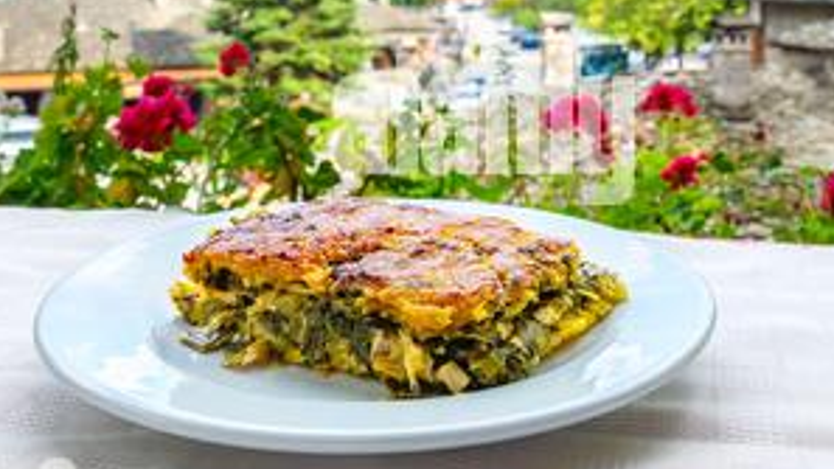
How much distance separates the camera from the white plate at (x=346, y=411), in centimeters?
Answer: 61.4
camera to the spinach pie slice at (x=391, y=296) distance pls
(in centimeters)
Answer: 63.9
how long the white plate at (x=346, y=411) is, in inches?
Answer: 9.2
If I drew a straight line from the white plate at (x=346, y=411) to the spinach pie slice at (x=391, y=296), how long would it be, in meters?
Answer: 0.047
